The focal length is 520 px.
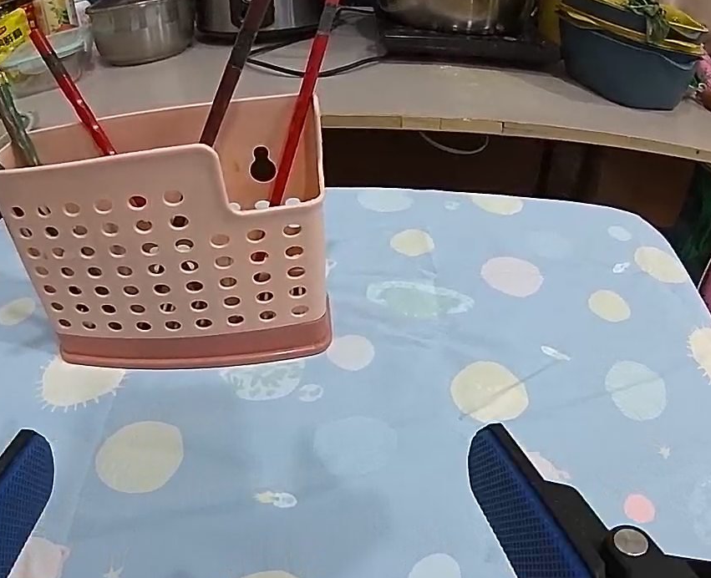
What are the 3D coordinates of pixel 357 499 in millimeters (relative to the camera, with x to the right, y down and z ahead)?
(4, 105, 246)

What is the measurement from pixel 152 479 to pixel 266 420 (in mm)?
72

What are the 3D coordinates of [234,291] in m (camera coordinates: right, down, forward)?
(-0.067, 0.001, 0.284)

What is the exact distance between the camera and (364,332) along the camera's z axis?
0.338 meters

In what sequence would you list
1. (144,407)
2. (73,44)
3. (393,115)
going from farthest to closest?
(73,44)
(393,115)
(144,407)

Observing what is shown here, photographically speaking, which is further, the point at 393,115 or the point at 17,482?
the point at 393,115

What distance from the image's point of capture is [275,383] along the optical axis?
303mm

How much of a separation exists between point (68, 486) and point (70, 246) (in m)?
0.135

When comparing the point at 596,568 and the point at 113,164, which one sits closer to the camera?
the point at 596,568

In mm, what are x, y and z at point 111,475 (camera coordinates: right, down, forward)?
(-130, 103, 247)

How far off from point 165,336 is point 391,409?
0.466 ft

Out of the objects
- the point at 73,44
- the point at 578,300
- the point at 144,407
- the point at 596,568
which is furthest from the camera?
the point at 73,44

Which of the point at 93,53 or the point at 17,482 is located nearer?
the point at 17,482

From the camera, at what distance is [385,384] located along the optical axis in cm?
30.4

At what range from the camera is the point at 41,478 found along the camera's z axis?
9.2cm

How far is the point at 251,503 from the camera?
0.792 ft

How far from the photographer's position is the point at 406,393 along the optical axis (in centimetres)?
29.8

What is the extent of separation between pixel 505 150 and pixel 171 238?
0.546 meters

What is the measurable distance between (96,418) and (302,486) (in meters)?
0.132

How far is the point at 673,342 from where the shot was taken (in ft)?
1.078

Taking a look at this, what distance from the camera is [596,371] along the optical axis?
1.016ft

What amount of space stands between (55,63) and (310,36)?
65.2 centimetres

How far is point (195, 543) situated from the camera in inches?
8.73
